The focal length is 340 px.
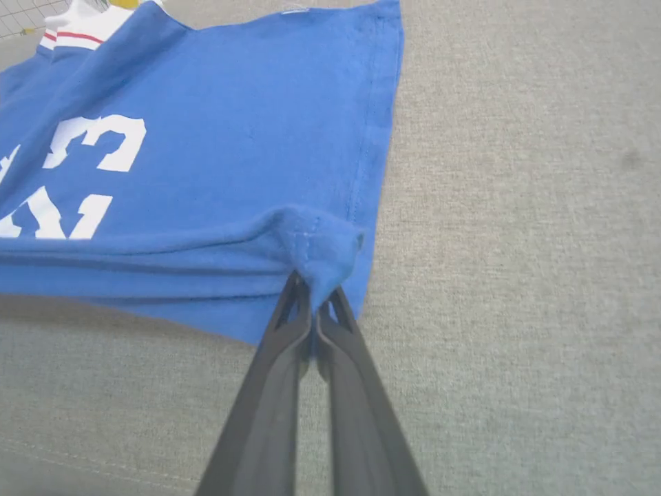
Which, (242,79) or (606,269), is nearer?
(606,269)

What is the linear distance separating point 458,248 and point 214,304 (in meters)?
0.129

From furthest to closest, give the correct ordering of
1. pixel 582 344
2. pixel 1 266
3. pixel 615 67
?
pixel 615 67
pixel 1 266
pixel 582 344

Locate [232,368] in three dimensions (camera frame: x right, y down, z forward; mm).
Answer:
(-50, 62, 169)

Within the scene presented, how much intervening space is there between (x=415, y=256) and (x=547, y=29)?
0.207m

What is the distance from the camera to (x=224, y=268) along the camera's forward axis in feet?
0.547

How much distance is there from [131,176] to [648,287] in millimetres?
286

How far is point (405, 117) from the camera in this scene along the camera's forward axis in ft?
0.709

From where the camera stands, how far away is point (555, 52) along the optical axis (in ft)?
0.768

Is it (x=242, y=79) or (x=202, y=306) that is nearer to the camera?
(x=202, y=306)

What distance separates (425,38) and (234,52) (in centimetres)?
14.2

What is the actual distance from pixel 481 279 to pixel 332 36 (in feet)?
0.652

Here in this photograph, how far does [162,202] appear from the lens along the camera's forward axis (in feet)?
0.654

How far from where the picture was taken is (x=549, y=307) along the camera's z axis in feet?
0.536

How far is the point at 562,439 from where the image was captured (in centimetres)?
14.6

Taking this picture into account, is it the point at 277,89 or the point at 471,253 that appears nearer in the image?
the point at 471,253

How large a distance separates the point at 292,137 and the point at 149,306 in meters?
0.131

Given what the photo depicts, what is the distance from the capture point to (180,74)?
0.244 m

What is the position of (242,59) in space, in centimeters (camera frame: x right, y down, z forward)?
(-6.4, -13.9, 24.2)

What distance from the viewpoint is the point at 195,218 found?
0.193 m

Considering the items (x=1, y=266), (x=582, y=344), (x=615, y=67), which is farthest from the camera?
(x=615, y=67)

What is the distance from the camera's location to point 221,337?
0.570ft

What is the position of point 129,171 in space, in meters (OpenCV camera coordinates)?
(-0.133, -0.051, 0.212)
